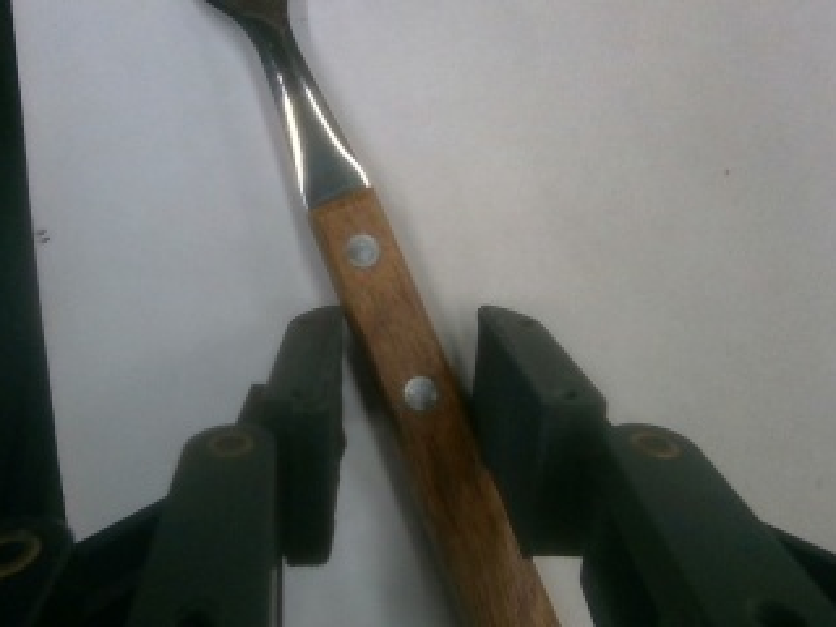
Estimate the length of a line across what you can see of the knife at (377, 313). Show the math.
Real size ≈ 1.3 cm
Endpoints: (352, 325), (419, 296)
Apparent size = sqrt((419 - 352)^2 + (325 - 296)^2) = 73 px
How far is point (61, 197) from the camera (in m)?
0.11
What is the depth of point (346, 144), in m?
0.11
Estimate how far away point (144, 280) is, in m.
0.11
